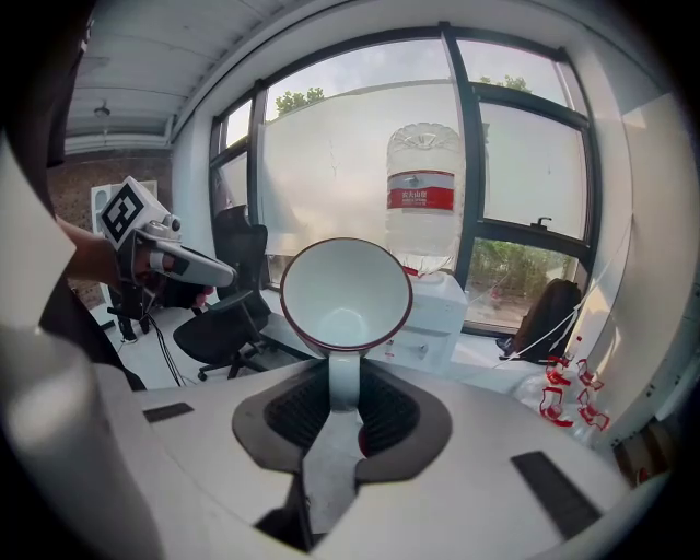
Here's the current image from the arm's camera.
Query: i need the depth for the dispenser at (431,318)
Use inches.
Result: 17.3 inches
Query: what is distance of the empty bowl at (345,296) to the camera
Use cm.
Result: 11.0 centimeters
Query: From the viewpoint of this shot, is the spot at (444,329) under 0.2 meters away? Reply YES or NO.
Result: NO
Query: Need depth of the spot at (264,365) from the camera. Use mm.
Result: 1155 millimeters
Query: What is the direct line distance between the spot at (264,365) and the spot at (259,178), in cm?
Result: 169.7 centimeters
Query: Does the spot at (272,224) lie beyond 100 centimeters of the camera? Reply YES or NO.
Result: YES
